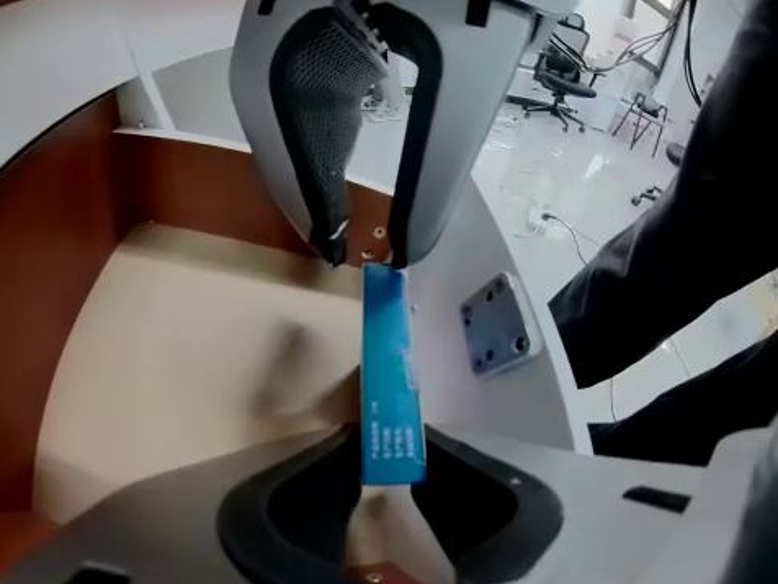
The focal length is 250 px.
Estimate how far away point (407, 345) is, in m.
0.094
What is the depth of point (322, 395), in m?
0.157
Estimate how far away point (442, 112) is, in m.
0.053
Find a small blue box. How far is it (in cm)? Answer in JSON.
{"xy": [393, 426], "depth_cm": 8.1}
